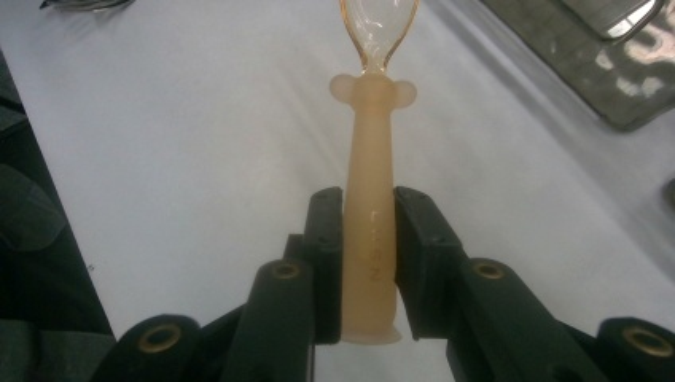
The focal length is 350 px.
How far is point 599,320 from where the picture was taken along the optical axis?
0.482 feet

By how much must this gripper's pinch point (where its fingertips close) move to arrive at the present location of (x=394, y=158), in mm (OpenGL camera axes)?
(19, 23, -59)

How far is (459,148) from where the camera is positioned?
0.562 feet

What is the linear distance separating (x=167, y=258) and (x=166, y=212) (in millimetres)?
23

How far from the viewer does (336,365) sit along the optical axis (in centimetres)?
14.7

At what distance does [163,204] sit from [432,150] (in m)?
0.136

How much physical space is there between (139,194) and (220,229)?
0.047m

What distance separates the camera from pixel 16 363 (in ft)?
0.619

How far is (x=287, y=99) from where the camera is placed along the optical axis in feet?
0.601

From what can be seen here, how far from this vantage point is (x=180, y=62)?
192 millimetres

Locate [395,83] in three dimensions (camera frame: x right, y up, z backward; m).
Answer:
(0.015, 0.027, -0.088)

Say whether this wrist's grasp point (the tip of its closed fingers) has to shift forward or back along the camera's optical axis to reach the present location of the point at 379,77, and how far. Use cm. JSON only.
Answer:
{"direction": "back", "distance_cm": 2.5}

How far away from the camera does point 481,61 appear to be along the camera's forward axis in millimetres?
184

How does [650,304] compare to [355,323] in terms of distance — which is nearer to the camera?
[355,323]

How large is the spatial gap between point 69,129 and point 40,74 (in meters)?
0.042

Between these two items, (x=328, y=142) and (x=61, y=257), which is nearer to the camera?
(x=328, y=142)

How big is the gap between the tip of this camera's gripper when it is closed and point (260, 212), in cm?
7.1

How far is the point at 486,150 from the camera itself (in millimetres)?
170

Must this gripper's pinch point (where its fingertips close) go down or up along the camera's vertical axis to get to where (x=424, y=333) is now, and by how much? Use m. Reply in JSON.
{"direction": "down", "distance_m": 0.024}

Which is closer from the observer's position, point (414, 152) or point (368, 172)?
point (368, 172)

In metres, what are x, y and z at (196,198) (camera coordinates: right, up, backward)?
(-0.069, -0.003, -0.171)

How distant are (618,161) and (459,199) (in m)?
0.080

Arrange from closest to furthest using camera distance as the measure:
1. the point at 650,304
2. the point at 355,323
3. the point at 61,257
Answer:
the point at 355,323 < the point at 650,304 < the point at 61,257

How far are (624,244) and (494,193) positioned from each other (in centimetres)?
6.0

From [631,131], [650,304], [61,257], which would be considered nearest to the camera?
[650,304]

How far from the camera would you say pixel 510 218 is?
0.527ft

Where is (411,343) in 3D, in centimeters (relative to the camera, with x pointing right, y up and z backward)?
(3.2, -6.5, -14.8)
